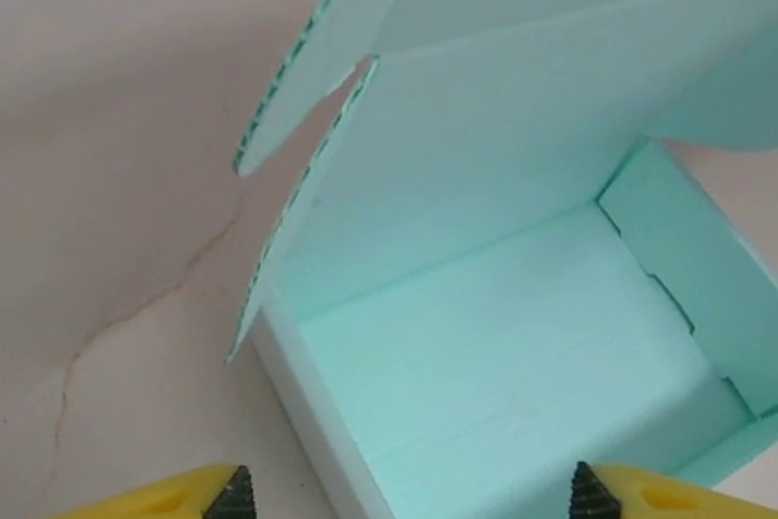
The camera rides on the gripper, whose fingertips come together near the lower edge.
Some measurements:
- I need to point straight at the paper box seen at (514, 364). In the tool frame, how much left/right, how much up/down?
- right 1.4 in, down 2.9 in
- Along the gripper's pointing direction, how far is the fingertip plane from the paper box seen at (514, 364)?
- approximately 5.1 in
